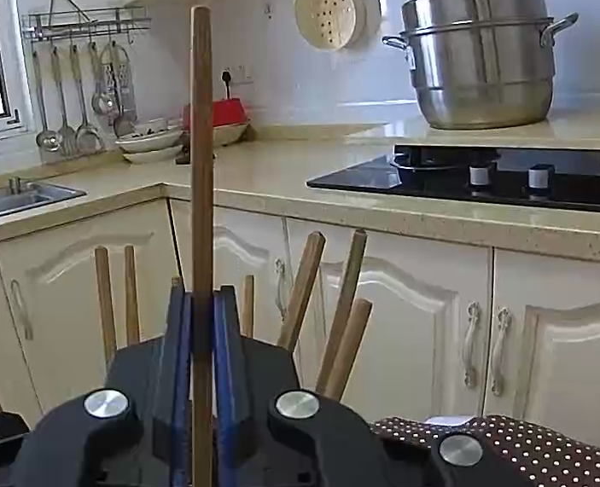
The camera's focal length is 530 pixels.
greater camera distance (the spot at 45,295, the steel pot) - The spot at 45,295.
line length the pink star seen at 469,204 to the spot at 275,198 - Pink star not found.
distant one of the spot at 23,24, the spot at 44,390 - The spot at 23,24.
